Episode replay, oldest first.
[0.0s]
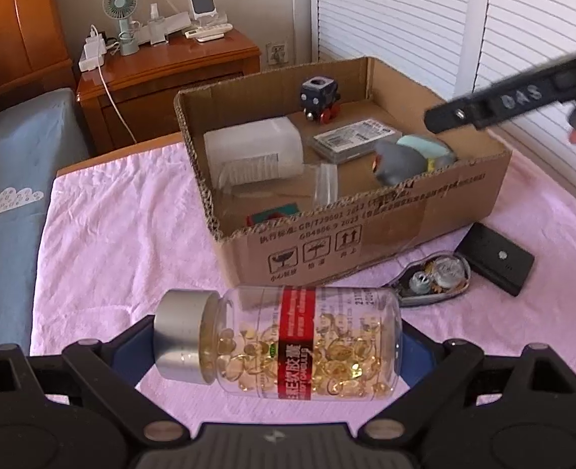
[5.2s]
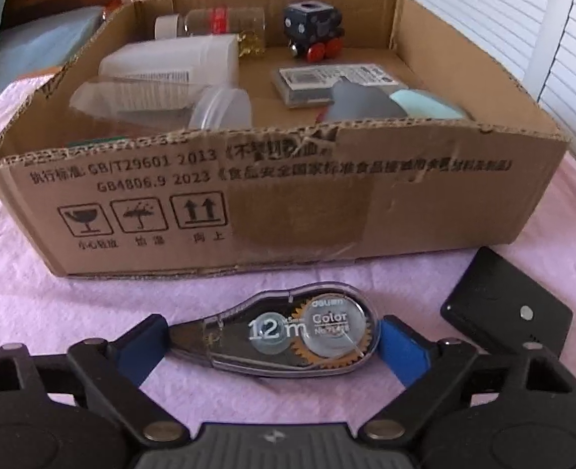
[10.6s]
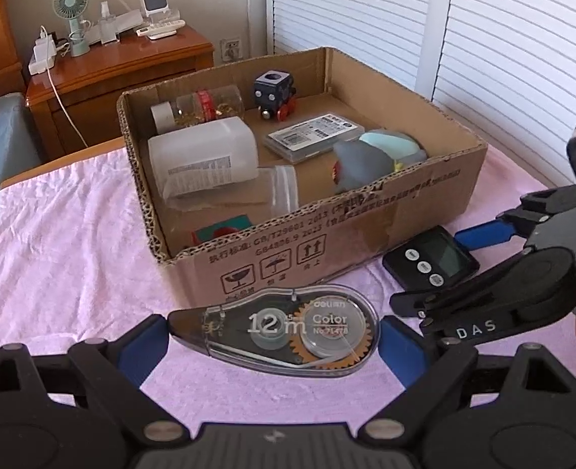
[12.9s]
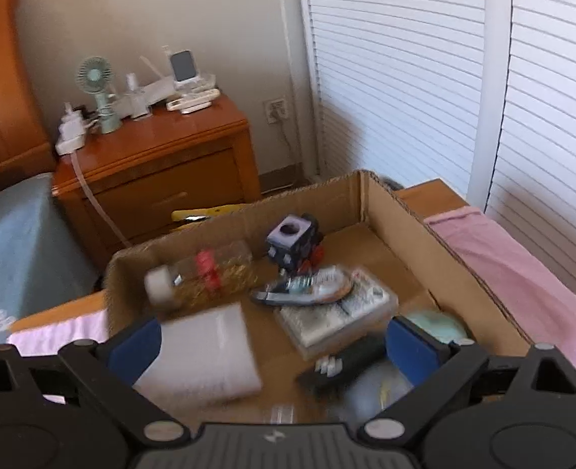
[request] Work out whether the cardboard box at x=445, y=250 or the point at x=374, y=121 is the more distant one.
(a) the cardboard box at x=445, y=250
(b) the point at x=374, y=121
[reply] b
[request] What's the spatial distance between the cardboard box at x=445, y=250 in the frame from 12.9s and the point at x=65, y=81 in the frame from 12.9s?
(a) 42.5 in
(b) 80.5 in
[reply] a
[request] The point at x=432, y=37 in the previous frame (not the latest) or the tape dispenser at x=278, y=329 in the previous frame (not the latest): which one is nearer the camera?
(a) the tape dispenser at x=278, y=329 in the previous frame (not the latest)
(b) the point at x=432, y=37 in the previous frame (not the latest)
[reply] a
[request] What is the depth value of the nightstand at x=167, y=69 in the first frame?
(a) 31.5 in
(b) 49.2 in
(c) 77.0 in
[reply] a
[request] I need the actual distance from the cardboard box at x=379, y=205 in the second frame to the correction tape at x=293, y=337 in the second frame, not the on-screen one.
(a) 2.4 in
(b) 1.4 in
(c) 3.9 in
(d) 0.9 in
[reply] a
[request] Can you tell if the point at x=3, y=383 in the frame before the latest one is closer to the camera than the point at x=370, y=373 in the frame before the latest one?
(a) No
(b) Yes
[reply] b
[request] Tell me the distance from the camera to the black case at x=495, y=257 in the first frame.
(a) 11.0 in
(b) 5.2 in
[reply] a
